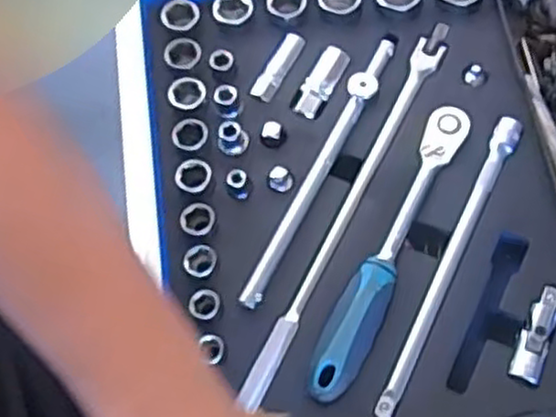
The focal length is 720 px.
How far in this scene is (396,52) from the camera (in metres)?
0.589

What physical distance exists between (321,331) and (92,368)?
0.207m

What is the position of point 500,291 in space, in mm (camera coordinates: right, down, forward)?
(159, 59, 495)

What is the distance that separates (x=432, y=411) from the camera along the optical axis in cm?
46.6

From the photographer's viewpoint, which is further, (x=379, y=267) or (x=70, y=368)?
(x=379, y=267)

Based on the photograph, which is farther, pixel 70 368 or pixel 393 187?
pixel 393 187

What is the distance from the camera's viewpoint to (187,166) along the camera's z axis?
0.550 m

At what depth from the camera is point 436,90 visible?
1.862 feet

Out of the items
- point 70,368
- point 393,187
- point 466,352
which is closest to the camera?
point 70,368

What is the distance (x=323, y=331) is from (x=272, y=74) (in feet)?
0.713

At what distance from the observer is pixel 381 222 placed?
0.528 metres

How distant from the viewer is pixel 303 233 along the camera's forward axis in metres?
0.531

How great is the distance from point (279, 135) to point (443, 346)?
20.4cm

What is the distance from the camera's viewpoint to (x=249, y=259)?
522 mm

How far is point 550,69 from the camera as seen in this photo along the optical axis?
0.584 meters

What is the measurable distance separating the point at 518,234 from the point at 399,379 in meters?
0.140

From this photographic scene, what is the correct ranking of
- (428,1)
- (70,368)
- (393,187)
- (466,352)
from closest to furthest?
(70,368) → (466,352) → (393,187) → (428,1)

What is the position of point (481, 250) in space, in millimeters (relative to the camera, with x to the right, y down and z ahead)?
(149, 30, 510)

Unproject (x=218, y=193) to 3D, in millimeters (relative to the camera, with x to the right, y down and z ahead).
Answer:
(-42, -11, 546)

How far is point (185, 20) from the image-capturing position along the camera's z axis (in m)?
0.620

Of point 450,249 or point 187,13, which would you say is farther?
point 187,13

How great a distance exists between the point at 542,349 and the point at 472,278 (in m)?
0.070

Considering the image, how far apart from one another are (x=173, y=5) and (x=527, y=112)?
300mm
